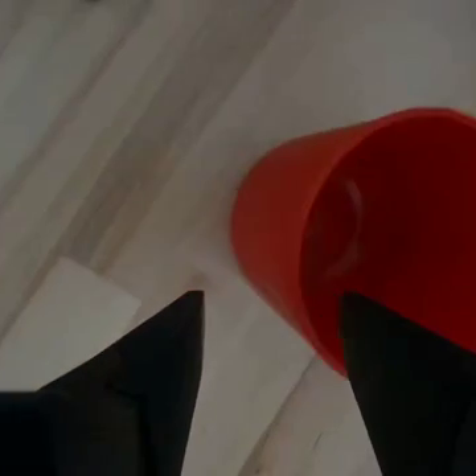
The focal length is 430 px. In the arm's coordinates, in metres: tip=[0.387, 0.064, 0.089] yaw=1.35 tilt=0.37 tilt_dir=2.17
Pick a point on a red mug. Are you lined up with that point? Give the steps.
Red mug: pixel (396, 238)
Going straight down, the gripper lands at: (210, 268)
Gap right in the image ≈ 0.081 m
Gap up in the image ≈ 0.015 m
Image right, in the arm's axes = (cos(yaw), sin(yaw)) = (cos(1.35), sin(1.35)) = (0.219, 0.976)
Image up, in the arm's axes = (-sin(yaw), cos(yaw)) = (-0.976, 0.219)
Move = gap right × image right + gap up × image up = 0.081 × (0.219, 0.976) + 0.015 × (-0.976, 0.219) = (0.003, 0.082) m
Goal = tip + move = (0.387, 0.064) + (0.003, 0.082) = (0.390, 0.146) m
Length of the move = √(0.003² + 0.082²) = 0.082 m
Lined up (within 0.02 m)? 0.082 ≥ 0.02, so no
